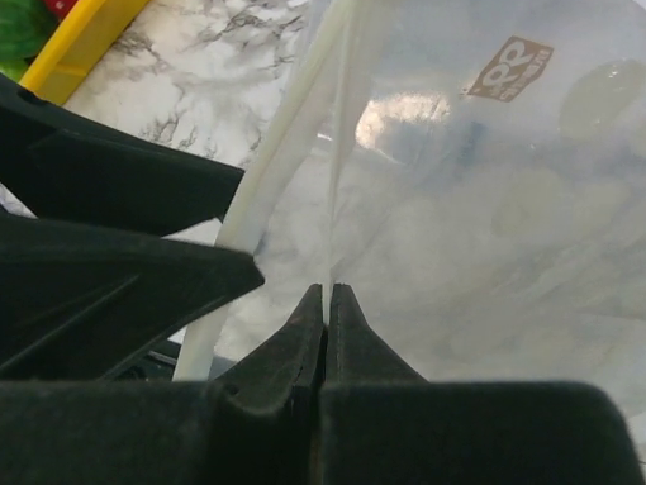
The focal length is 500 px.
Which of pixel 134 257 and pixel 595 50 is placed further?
pixel 595 50

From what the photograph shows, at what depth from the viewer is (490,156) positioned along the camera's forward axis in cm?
31.6

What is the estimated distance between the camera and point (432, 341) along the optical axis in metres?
0.363

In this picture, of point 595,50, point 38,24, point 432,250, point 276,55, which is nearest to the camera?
point 595,50

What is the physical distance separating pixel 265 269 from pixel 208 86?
0.171 meters

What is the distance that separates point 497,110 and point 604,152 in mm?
69

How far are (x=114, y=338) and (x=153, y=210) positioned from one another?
0.054 metres

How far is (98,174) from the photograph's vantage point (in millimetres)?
177

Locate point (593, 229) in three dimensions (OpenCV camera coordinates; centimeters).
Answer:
(16.5, -0.8, 29.3)

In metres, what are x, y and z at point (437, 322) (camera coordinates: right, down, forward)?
(0.083, 0.058, 0.357)

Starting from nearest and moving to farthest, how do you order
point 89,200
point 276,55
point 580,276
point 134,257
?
point 134,257 < point 89,200 < point 580,276 < point 276,55

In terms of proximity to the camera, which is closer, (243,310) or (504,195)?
(504,195)

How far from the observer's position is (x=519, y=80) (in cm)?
30.0

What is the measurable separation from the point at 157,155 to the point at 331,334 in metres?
0.107

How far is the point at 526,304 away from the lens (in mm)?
321

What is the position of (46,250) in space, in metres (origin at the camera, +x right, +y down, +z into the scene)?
(-0.069, 0.002, 0.129)

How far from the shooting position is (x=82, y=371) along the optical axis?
0.158m

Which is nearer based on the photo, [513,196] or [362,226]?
[513,196]

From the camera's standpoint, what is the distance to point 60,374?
15.6 centimetres

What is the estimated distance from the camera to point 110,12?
0.455 meters

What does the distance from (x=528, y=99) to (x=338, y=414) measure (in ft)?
1.024

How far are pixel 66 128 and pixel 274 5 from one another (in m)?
0.279

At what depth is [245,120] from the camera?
43.0 centimetres
